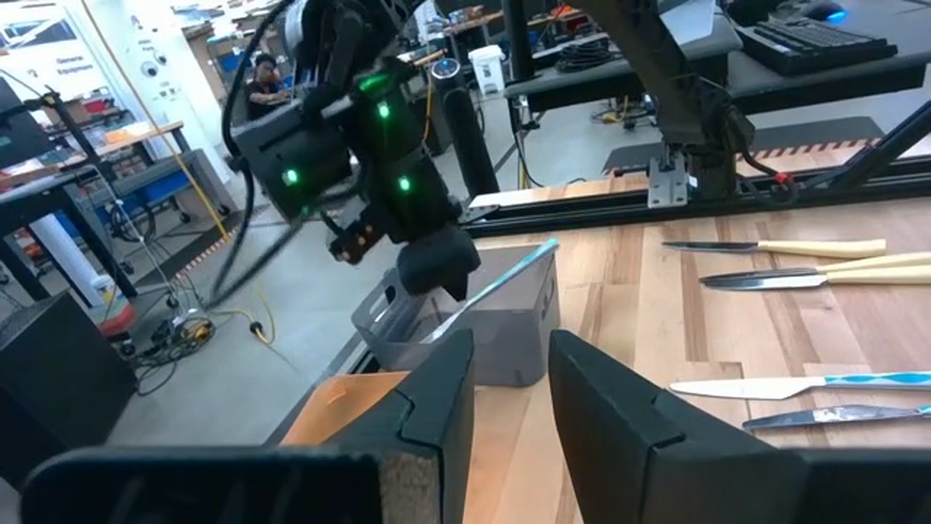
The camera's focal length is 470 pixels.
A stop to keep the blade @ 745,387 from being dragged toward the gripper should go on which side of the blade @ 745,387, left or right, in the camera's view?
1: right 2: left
2
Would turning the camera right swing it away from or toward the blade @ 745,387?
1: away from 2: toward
2
